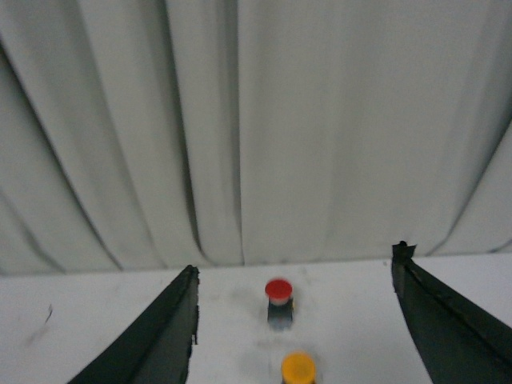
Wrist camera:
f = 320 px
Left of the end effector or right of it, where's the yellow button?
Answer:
Right
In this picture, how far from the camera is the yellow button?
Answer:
0.357 metres
